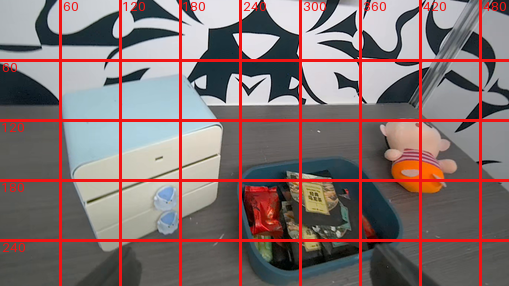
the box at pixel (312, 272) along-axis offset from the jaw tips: 5 inches
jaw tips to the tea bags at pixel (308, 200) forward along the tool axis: 9 inches
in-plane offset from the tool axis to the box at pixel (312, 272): 3 inches right and 8 inches down
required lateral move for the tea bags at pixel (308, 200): right
